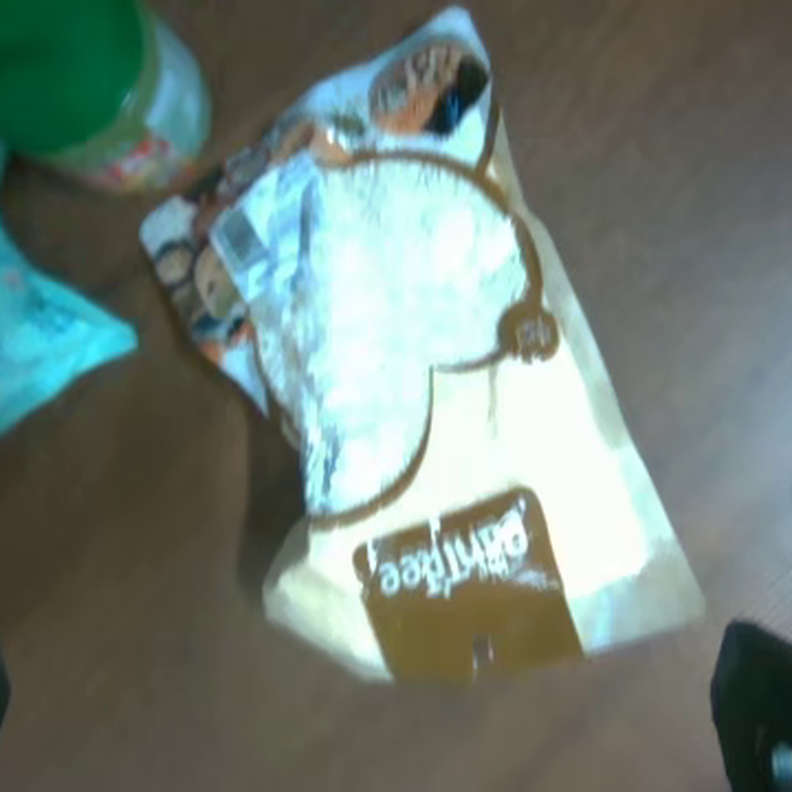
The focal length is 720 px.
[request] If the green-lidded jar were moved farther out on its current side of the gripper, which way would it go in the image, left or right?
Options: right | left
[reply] left
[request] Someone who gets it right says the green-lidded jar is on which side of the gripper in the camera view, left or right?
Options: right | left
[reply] left
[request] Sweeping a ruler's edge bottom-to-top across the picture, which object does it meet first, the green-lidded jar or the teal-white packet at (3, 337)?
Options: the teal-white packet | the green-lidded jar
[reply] the teal-white packet
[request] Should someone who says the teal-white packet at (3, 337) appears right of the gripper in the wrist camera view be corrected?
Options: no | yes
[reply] yes
